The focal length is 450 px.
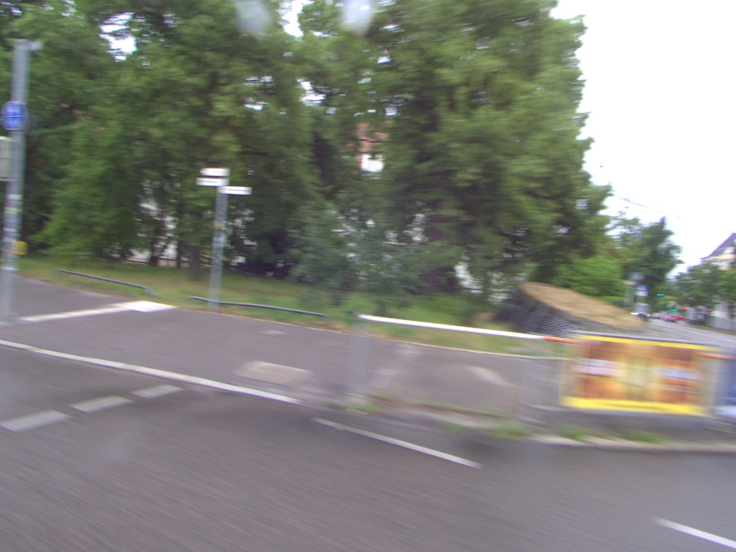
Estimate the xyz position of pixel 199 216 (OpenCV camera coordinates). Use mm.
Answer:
(-5504, -1847, 14987)

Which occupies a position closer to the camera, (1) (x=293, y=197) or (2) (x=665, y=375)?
(2) (x=665, y=375)

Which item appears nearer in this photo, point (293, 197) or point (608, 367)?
point (608, 367)

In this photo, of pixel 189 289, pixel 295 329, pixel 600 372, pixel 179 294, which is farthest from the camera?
pixel 189 289

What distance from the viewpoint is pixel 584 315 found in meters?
11.6

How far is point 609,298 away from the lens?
2260 cm

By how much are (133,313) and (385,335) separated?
4.96 metres

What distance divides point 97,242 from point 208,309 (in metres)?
7.26

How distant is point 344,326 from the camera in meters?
9.39

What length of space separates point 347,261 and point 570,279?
19969 millimetres

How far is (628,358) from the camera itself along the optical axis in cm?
534

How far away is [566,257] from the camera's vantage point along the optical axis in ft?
65.6

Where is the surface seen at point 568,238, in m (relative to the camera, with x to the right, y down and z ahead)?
(8.75, -1.54, 19.63)

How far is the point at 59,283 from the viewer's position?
1169cm

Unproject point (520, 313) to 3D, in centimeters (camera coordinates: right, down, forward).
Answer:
(406, 96, 1204)

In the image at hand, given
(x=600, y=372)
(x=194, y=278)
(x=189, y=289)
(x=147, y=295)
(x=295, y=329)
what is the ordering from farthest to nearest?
(x=194, y=278) > (x=189, y=289) > (x=147, y=295) > (x=295, y=329) > (x=600, y=372)

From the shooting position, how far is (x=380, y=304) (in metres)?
9.90

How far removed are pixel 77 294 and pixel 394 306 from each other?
735 centimetres

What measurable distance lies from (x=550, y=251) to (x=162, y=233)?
2609 centimetres

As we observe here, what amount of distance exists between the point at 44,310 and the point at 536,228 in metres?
10.4

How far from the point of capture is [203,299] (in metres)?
11.4

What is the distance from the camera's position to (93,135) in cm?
1258

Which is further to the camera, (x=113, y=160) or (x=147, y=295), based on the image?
(x=113, y=160)
